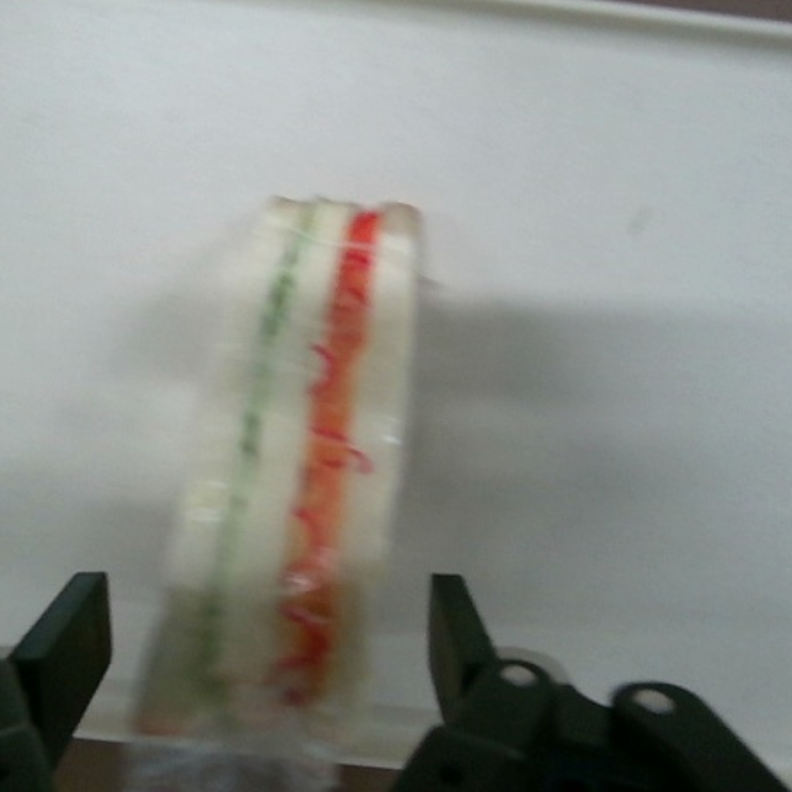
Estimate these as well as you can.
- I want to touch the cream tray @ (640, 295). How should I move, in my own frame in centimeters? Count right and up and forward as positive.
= [11.5, 6.7, 7.0]
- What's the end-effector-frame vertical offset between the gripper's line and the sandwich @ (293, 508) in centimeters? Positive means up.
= 2.2
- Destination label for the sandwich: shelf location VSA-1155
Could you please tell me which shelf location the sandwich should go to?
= The sandwich should go to shelf location VSA-1155.
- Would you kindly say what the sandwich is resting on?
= The sandwich is resting on a white tray.
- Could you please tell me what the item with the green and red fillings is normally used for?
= Eating as a meal or snack.
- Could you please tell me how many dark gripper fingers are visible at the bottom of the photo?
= There are two dark gripper fingers visible.
